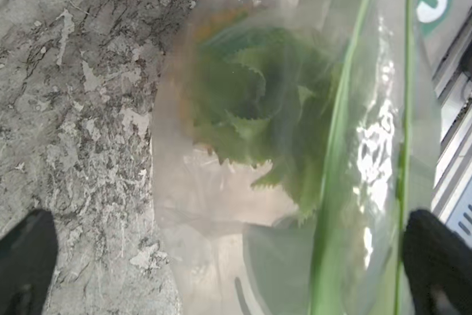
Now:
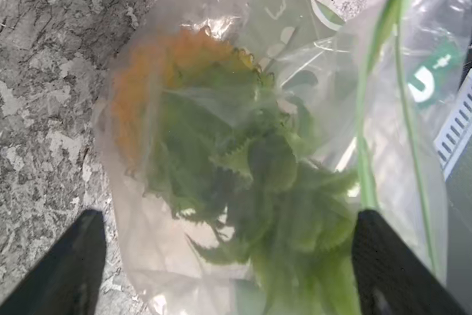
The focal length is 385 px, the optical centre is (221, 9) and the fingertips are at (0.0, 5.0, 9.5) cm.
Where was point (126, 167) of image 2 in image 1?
[186, 143]
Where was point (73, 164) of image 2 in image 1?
[141, 138]
